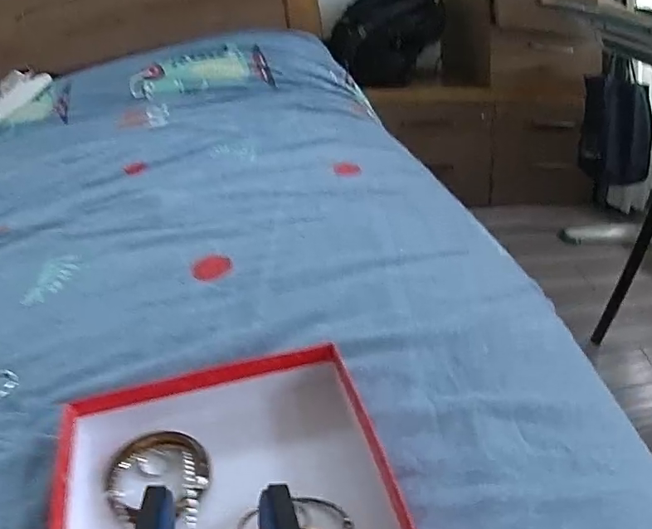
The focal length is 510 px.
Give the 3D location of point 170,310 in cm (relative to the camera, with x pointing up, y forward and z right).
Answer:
(-4.3, 47.8, -15.1)

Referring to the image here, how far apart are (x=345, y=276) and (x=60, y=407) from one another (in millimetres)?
294

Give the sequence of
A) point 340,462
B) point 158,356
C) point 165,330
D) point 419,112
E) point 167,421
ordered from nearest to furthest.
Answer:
point 340,462
point 167,421
point 158,356
point 165,330
point 419,112

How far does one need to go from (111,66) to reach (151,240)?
1045mm

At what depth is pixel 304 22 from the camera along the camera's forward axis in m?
1.645

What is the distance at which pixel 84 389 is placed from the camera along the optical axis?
386 millimetres

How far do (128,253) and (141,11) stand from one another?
4.361ft

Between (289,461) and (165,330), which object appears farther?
(165,330)

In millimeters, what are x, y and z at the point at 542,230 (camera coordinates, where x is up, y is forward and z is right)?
(140, 1621, 733)

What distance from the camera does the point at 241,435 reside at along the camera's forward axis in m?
0.345

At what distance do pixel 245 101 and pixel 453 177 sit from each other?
0.812 meters

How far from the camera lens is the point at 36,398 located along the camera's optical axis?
0.379 meters

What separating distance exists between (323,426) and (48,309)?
0.340m

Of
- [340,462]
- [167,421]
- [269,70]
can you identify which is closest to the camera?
[340,462]

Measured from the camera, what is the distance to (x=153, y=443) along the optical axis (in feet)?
1.100

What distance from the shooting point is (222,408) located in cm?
36.6

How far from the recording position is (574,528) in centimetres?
26.6

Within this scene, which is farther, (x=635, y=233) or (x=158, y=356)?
(x=635, y=233)

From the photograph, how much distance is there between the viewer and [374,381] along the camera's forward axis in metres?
0.381

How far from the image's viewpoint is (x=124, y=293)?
20.09 inches

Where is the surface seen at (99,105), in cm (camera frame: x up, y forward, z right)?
(45.7, 124.7, -58.4)

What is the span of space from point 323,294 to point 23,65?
165.8 centimetres
